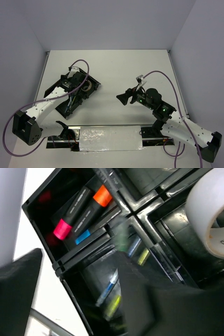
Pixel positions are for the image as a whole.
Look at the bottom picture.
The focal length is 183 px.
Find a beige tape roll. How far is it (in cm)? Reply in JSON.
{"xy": [210, 213], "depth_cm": 14.9}
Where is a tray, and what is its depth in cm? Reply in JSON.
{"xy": [36, 229], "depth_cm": 32.7}
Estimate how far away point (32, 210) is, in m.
0.306
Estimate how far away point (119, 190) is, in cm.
21.0
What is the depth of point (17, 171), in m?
0.420
